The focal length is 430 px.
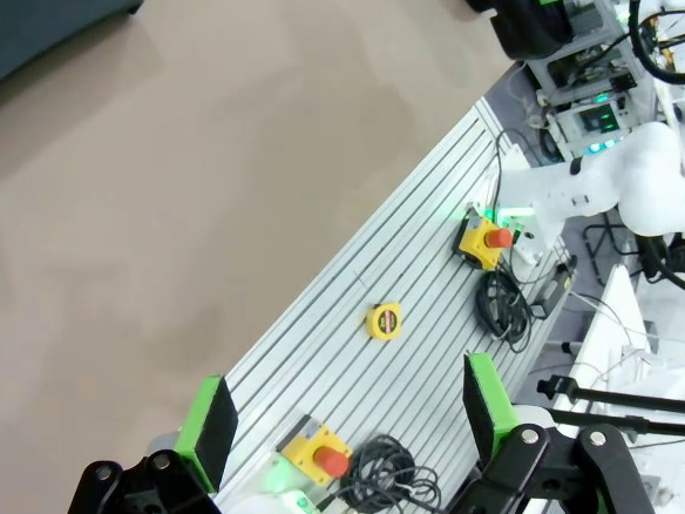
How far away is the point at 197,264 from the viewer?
0.424 metres

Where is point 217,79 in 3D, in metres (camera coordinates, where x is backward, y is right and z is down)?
(-0.440, -0.141, -0.200)

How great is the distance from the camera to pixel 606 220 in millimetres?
2783

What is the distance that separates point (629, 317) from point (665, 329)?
206.2cm

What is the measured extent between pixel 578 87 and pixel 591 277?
1.283 metres

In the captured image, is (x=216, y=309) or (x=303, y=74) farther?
(x=303, y=74)

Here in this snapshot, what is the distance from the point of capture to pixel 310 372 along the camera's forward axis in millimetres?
641

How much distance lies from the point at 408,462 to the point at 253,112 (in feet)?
2.035

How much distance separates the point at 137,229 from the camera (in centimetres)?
39.1

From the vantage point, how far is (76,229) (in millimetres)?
358

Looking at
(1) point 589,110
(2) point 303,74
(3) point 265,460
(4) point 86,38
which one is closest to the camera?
(4) point 86,38

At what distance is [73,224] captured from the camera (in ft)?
1.167

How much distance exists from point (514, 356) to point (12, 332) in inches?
37.11

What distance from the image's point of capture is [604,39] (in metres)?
1.775

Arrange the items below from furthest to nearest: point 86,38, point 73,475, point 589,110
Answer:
point 589,110, point 86,38, point 73,475

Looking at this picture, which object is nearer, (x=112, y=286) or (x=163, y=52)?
(x=112, y=286)

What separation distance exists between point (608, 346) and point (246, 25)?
3.601 feet

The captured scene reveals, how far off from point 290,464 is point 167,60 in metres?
0.580

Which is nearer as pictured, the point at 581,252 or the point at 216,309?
the point at 216,309

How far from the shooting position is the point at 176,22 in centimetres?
41.2

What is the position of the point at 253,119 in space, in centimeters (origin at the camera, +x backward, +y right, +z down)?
(-46.3, -10.1, -15.7)

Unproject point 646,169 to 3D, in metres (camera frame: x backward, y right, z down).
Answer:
(-0.561, 0.496, -0.142)

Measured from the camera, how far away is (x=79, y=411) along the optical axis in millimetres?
346
